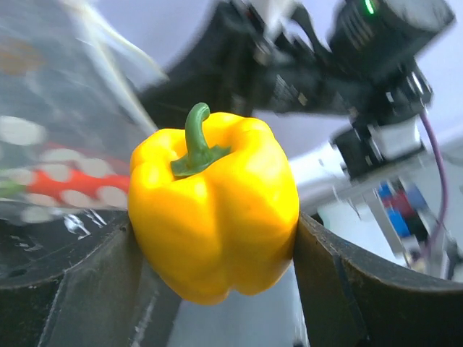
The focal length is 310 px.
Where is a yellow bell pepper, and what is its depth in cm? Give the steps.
Location: (215, 210)
Edges: (134, 230), (293, 177)
Apparent span = √((293 - 134)² + (230 - 177)²) = 168 px
Physical span ≈ 6.2 cm
Distance = focal length × physical span / apparent span = 310 × 6.2 / 168 = 11.4 cm
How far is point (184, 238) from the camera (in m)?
0.110
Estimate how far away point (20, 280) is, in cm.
6.3
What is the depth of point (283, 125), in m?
0.767
